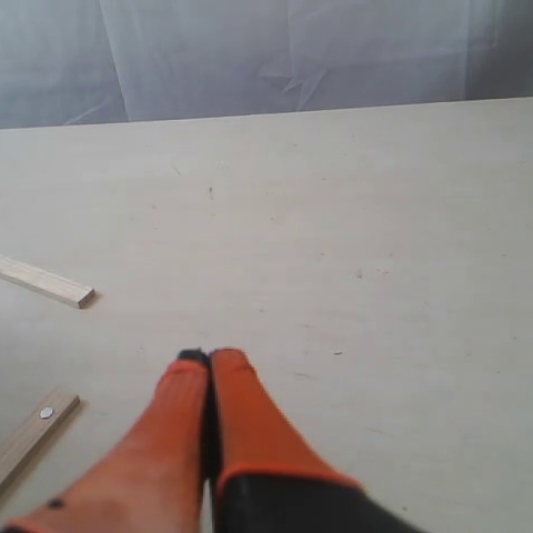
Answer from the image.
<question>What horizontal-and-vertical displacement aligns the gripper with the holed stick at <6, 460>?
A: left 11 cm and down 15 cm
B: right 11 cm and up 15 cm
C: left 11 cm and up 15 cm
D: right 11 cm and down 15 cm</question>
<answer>A: left 11 cm and down 15 cm</answer>
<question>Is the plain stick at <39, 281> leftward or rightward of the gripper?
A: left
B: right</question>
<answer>A: left</answer>
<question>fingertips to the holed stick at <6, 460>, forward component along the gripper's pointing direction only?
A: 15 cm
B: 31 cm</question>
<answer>A: 15 cm</answer>
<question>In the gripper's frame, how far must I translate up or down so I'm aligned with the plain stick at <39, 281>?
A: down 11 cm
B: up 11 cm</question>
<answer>A: down 11 cm</answer>
